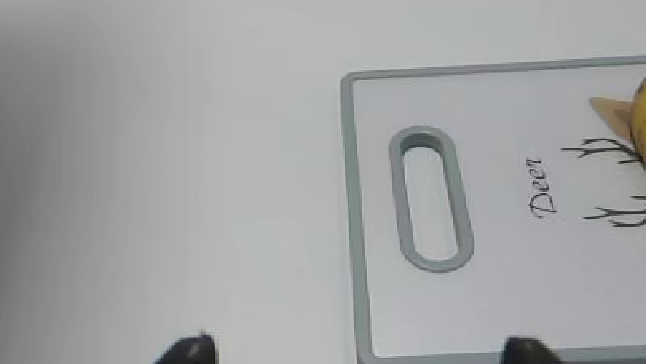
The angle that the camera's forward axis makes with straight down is 43 deg.
